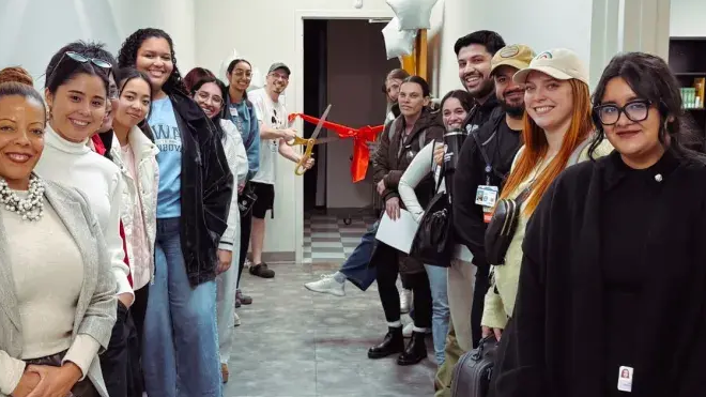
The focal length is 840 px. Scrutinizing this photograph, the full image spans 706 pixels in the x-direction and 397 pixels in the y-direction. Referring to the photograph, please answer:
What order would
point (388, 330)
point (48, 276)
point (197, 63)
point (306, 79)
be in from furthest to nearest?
point (306, 79) > point (197, 63) > point (388, 330) > point (48, 276)

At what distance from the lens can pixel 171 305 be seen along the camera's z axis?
10.7 ft

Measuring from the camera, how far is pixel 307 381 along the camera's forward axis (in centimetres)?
419

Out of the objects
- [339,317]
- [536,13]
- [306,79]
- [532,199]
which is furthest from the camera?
[306,79]

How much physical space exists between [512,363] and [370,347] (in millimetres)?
2855

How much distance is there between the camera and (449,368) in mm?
3578

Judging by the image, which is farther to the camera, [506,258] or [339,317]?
[339,317]

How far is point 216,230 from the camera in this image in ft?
11.1

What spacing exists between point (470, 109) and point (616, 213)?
2018 millimetres

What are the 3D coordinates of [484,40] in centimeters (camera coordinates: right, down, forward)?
(54, -66, 350)

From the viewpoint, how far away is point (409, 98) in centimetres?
439

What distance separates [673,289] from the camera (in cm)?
174

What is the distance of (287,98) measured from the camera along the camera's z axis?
7476 mm

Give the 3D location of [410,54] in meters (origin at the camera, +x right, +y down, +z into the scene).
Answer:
(0.47, -1.19, 6.94)

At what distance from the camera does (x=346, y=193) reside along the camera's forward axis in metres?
11.2

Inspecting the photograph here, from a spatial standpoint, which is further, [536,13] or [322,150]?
[322,150]

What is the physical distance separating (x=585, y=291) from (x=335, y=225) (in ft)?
27.6

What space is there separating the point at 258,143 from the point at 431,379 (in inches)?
78.2

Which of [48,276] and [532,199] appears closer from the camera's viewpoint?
[48,276]

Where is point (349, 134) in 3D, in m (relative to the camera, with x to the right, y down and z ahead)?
(-0.03, -0.53, 6.96)

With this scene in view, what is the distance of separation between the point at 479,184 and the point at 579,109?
0.73 m

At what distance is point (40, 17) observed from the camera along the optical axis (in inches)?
108

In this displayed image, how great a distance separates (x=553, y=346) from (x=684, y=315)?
306mm
